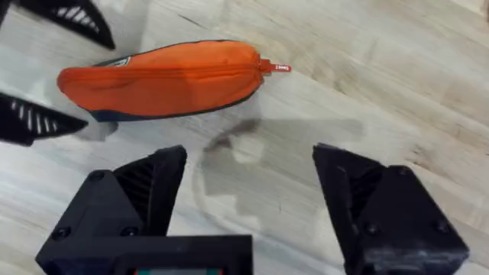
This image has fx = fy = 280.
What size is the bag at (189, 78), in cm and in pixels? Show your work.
Actual span ~ 24.1 cm
Opposite edges: (72, 100), (270, 63)
Apparent span = sqrt((270 - 72)**2 + (100 - 63)**2) = 201 px
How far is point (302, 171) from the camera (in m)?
0.39
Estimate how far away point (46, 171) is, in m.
0.38
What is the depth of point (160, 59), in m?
0.31
